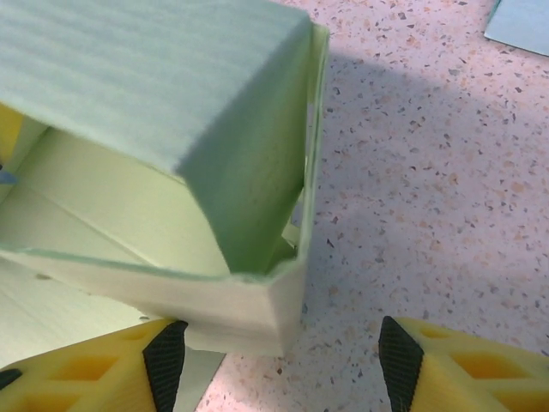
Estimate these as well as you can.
[request] What is the distance that the fingertips are from the paper box at x=172, y=202? A rough figure will do.
[reply] 91 millimetres.
